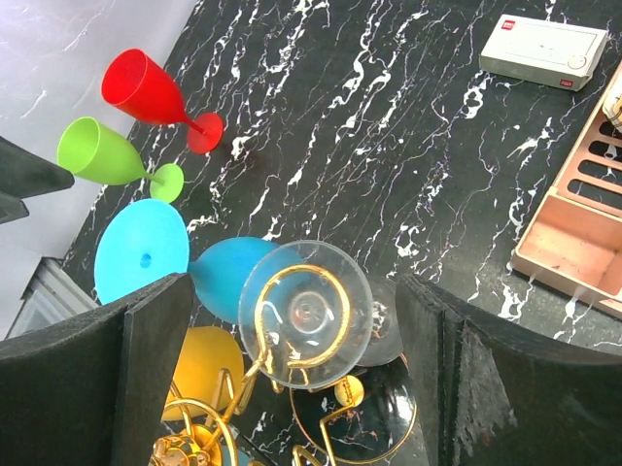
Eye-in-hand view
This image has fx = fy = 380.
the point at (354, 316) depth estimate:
0.171 m
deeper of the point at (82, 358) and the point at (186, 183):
the point at (186, 183)
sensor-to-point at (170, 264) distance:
0.218 m
